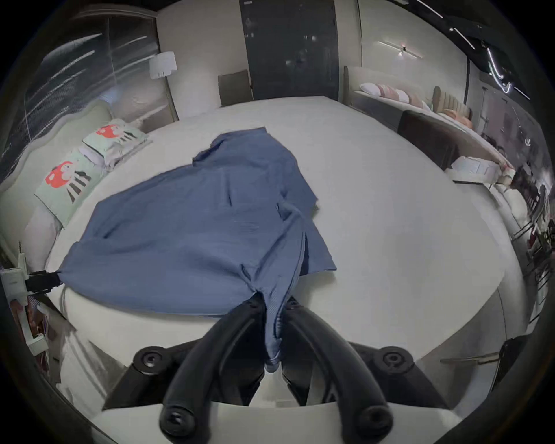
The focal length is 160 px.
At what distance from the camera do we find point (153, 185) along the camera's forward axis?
1.071ft

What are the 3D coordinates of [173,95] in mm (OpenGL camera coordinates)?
(-1708, 2102, -1799)

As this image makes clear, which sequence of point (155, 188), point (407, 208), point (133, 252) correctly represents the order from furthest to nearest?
point (155, 188) → point (407, 208) → point (133, 252)

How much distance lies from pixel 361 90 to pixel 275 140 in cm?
273.6

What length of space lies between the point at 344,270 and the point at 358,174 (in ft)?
0.645

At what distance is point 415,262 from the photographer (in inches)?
6.26

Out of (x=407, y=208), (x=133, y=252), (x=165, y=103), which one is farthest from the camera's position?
(x=165, y=103)

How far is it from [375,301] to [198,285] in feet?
0.617

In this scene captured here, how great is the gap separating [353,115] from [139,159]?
0.993 meters

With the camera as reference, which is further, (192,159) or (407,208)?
(192,159)

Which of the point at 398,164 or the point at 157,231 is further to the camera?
the point at 398,164

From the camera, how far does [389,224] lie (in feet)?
0.658

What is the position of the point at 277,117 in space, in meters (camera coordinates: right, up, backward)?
(0.001, 0.431, -0.584)

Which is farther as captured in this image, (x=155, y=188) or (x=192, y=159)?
(x=192, y=159)

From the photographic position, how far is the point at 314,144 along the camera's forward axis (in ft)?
1.221

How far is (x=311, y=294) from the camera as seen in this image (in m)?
0.149

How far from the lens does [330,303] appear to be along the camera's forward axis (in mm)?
149

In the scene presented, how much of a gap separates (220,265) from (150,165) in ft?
1.744

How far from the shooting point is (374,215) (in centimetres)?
21.3

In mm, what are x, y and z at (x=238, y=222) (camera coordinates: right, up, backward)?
(-47, 1, -194)

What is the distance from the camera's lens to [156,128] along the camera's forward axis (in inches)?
64.31

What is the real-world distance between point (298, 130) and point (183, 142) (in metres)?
0.432

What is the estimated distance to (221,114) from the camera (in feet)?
2.620
